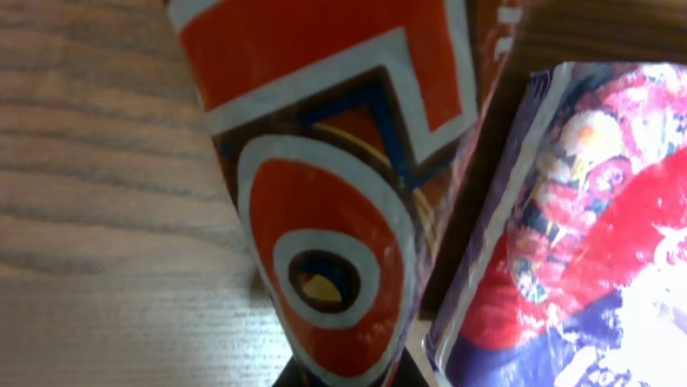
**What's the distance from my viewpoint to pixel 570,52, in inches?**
Looks like 5.8in.

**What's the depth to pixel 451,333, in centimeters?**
12.9cm or so.

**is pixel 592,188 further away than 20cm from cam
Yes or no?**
No.

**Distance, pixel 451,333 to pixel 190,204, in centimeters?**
Approximately 10.2cm.

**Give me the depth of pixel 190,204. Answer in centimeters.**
13.7cm, roughly.

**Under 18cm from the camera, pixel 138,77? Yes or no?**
Yes.

